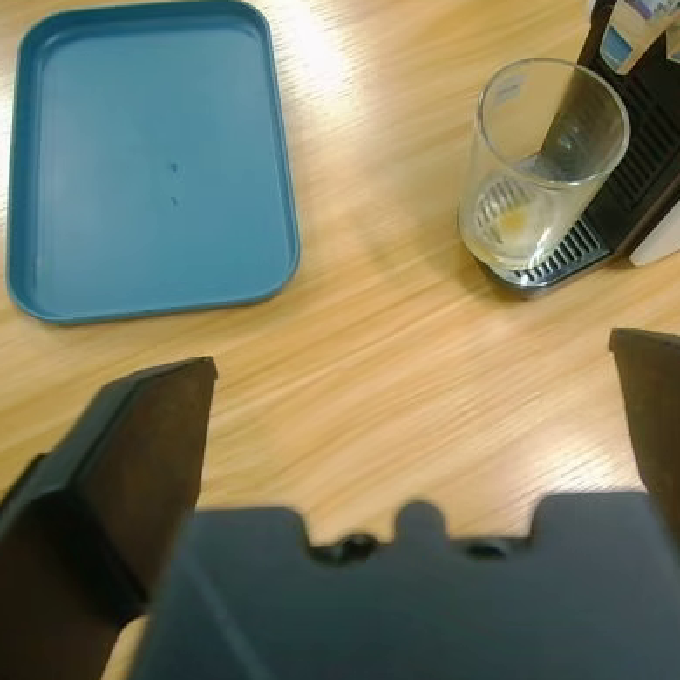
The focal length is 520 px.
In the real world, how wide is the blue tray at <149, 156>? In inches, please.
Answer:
6.7 in
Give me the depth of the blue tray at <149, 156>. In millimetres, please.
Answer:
336 mm
